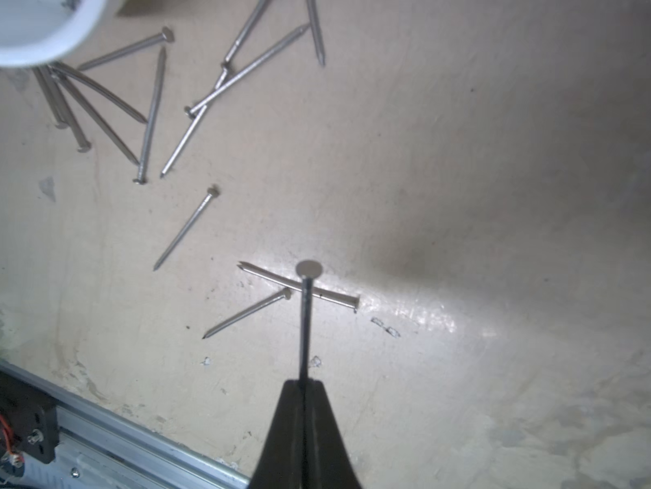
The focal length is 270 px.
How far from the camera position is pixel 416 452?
16.7 cm

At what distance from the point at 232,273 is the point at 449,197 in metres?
0.127

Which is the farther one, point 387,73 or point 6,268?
point 6,268

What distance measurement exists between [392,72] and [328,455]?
0.445 feet

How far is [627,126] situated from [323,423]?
14.9 centimetres

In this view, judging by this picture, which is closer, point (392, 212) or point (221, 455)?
point (392, 212)

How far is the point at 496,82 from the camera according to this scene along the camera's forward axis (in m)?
0.119

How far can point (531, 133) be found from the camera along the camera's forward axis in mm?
121

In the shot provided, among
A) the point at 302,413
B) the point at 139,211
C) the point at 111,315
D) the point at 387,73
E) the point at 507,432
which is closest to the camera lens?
the point at 302,413

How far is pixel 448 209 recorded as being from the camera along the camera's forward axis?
134mm

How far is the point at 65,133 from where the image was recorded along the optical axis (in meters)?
0.173

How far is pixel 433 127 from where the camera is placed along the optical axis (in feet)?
0.417

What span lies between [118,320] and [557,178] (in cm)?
28.1

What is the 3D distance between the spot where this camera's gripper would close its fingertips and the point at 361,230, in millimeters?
79

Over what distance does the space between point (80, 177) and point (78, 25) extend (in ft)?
0.426

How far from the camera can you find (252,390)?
185 mm

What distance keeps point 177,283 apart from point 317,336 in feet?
0.330

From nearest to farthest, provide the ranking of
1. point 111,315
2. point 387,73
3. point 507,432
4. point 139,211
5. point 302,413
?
point 302,413
point 387,73
point 507,432
point 139,211
point 111,315

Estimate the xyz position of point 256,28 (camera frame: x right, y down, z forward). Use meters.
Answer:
(-0.035, -0.100, 0.133)

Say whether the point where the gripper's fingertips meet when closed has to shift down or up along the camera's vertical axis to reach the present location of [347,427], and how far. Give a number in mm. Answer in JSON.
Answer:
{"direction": "down", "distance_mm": 57}

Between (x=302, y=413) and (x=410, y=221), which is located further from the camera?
(x=410, y=221)

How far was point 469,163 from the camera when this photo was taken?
128 mm

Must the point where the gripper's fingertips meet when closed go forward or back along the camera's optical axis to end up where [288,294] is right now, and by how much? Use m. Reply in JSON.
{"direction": "forward", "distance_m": 0.065}

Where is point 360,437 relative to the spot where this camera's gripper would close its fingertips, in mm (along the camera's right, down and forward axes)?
(28, 62, 78)

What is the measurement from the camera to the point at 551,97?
117mm

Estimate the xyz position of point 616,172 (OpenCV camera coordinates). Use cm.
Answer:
(11.4, -2.6, 11.8)

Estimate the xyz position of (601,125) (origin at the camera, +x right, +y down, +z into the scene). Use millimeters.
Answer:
(107, -43, 116)
